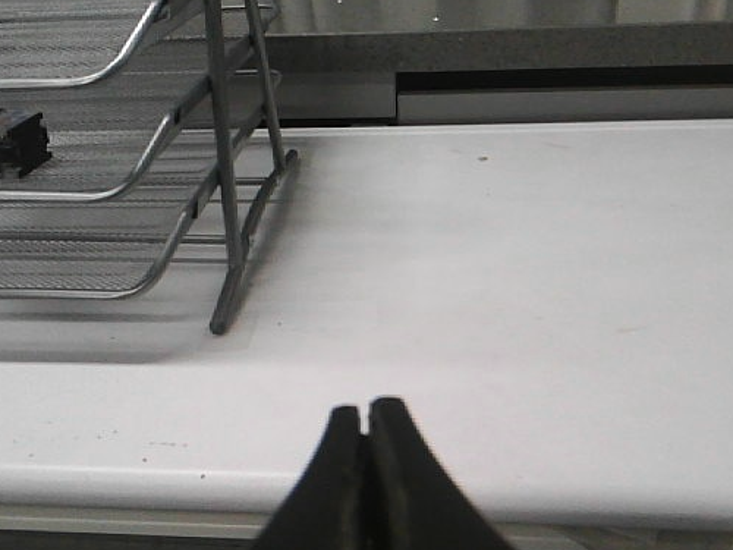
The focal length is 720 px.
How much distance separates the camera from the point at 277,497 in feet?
1.114

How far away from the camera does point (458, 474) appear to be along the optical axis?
0.339m

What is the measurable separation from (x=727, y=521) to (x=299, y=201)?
387 mm

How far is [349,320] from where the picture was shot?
448 millimetres

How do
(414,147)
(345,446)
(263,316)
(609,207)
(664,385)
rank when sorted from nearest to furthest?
(345,446), (664,385), (263,316), (609,207), (414,147)

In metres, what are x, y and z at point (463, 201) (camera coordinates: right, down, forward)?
(0.079, -0.059, 0.582)

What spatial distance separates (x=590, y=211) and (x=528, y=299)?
0.444ft

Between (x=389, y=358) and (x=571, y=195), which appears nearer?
(x=389, y=358)

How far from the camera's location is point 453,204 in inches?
22.76

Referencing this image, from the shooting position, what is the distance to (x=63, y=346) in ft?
1.433

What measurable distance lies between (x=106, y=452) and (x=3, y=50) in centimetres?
24.6

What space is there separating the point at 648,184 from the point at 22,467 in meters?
0.491

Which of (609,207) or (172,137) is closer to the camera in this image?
(172,137)

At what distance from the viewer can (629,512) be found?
322mm

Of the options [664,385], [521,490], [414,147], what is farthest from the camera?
[414,147]

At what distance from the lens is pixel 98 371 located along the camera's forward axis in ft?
1.360

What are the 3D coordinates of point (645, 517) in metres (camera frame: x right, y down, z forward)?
(0.122, 0.106, 0.322)

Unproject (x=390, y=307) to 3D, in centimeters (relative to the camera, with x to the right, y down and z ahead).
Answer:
(1.5, 2.0, 45.7)

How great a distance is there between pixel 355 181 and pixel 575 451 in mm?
340

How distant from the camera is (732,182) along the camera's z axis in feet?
1.918

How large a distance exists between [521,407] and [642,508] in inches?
2.96

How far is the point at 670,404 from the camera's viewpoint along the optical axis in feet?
1.218

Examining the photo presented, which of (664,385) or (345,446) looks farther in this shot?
(664,385)
